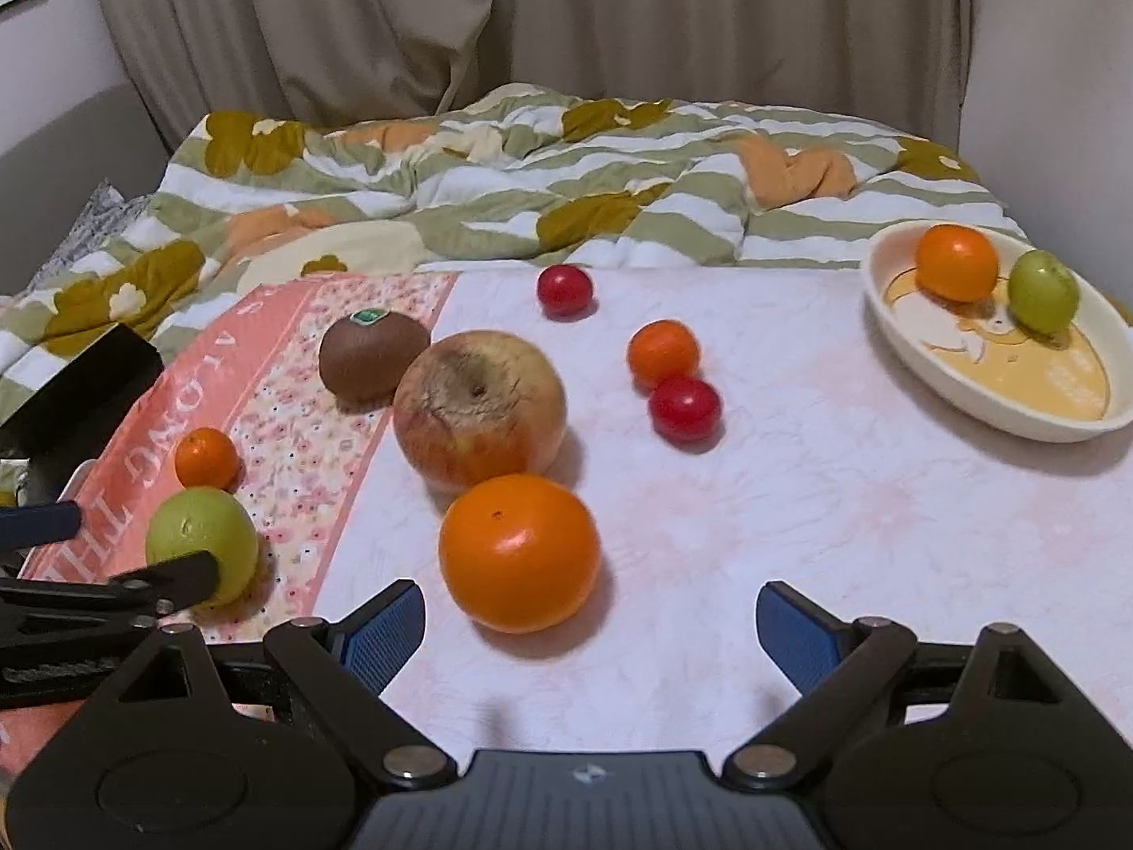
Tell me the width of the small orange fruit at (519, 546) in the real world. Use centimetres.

I'd estimate 5.5 centimetres.

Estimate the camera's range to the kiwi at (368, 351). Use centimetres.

Around 29.2 centimetres.

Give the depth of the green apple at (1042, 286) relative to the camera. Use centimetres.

27.3 centimetres or so.

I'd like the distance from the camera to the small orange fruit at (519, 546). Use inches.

It's 7.6 inches away.

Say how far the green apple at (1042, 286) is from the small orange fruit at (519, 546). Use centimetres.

Roughly 33.5 centimetres.

